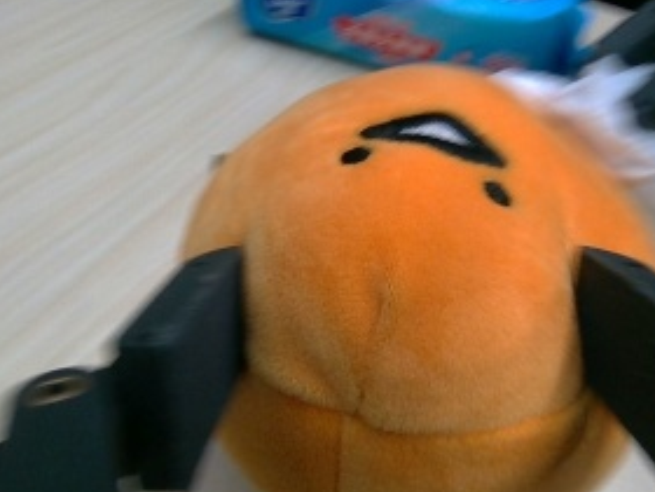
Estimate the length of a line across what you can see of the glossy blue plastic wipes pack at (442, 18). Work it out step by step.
Real size ≈ 19.3 cm
Edges: (244, 18), (583, 18)
Size in the image = 583 - 244 = 339 px
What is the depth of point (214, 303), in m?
0.077
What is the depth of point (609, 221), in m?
0.099
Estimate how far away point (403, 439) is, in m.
0.077
